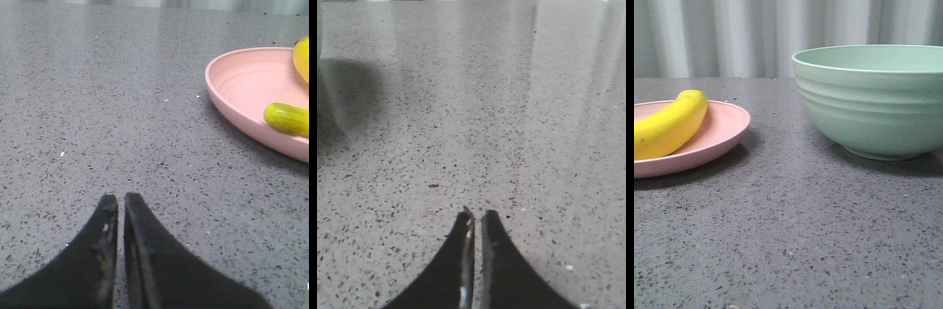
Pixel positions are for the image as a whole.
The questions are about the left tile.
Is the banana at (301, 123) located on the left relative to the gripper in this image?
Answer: no
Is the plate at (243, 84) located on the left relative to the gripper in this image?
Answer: no
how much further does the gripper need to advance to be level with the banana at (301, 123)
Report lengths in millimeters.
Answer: approx. 87 mm
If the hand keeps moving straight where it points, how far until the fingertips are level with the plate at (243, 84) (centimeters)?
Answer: approx. 21 cm
